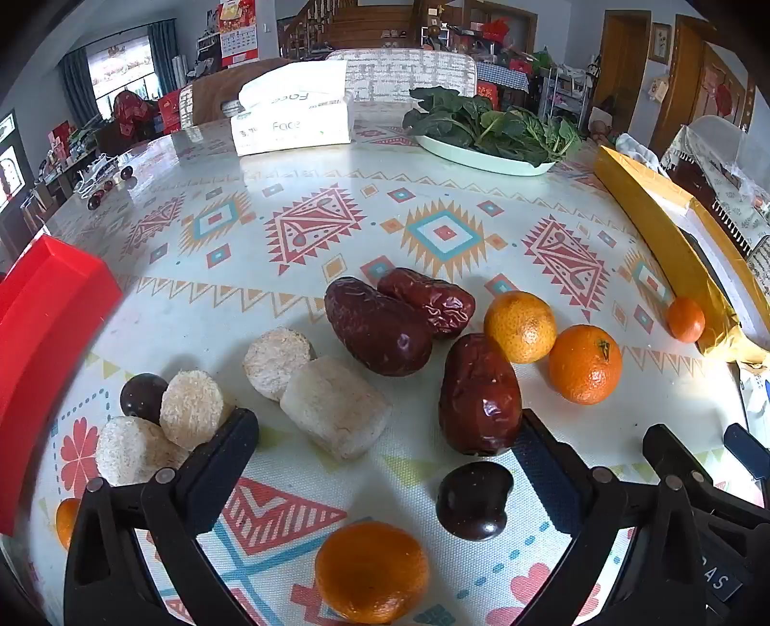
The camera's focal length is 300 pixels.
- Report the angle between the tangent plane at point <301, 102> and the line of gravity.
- 63°
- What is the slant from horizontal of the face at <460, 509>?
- 28°
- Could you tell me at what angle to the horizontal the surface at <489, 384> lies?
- 7°
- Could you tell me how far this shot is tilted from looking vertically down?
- 38°
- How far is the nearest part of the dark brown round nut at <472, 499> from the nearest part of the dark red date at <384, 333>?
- 1.5 inches
